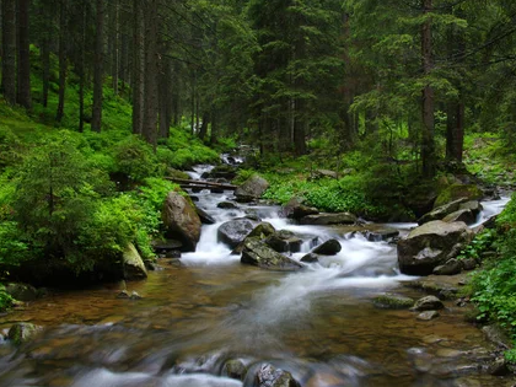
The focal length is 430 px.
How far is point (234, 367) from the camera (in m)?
5.176
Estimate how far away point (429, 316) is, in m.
6.752
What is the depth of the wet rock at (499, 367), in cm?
471.9
